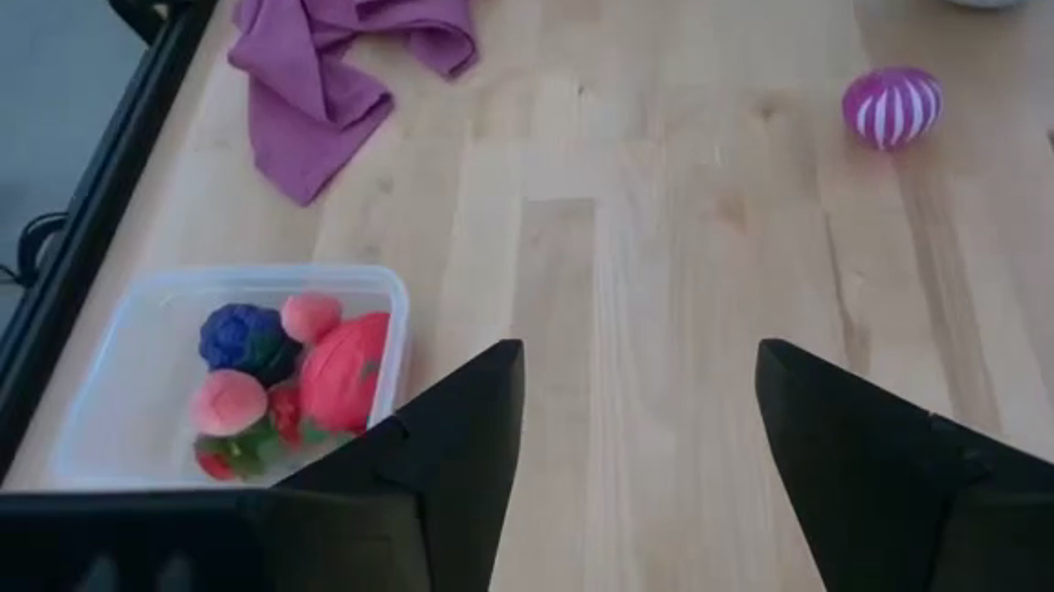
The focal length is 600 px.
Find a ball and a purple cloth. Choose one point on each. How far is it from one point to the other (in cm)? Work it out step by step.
Ball: pixel (893, 96), depth ≈ 33.4 cm
Purple cloth: pixel (319, 105), depth ≈ 43.1 cm
Offset across the image ≈ 37.0 cm
Depth offset = 43.1 − 33.4 = 9.7 cm
Total distance = √(offset across the image² + depth offset²) = √(37.0² + 9.7²) = 38.3 cm
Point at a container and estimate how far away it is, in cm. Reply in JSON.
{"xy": [129, 437], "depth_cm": 32.4}
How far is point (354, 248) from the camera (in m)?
0.392
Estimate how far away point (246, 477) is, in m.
0.315
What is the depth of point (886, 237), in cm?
34.6
